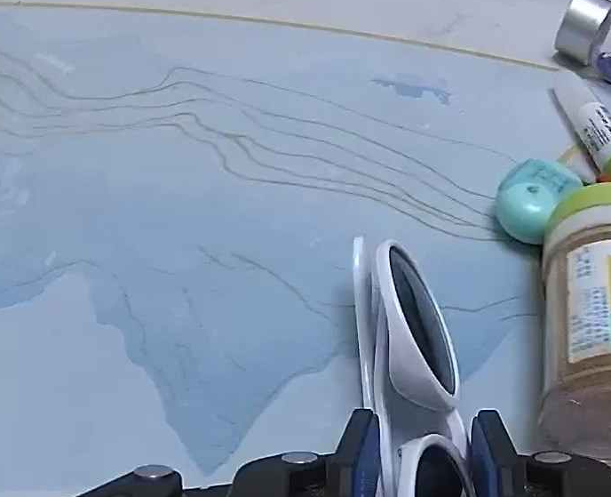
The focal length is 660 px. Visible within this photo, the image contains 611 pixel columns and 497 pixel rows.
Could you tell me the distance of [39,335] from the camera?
19.3 cm

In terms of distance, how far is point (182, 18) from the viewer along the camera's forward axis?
0.318 metres

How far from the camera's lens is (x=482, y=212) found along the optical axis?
0.243m

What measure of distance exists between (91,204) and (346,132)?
0.345 ft

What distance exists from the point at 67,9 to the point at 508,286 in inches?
10.30

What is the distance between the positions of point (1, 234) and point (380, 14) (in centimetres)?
22.1

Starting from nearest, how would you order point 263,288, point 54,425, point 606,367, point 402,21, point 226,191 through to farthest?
1. point 606,367
2. point 54,425
3. point 263,288
4. point 226,191
5. point 402,21

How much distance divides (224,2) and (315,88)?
0.089 metres

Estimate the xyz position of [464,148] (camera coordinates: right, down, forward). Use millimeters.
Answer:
(65, -42, 267)

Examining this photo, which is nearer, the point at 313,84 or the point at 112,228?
the point at 112,228

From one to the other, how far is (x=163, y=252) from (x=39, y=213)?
51 mm

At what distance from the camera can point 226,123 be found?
10.45 inches

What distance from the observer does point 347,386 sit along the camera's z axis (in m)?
0.190

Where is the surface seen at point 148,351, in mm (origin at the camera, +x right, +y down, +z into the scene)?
(-47, 30, 194)

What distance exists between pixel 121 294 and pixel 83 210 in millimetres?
42

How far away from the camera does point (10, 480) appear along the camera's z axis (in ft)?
0.533

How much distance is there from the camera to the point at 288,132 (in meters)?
0.265

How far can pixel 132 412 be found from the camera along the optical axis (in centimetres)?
18.0

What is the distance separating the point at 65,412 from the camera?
0.584 feet

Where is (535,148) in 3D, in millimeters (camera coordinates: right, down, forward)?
(97, -43, 272)

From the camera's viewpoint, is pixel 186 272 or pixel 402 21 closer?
pixel 186 272

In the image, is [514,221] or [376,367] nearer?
[376,367]

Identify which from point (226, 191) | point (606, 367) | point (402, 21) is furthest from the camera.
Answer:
point (402, 21)
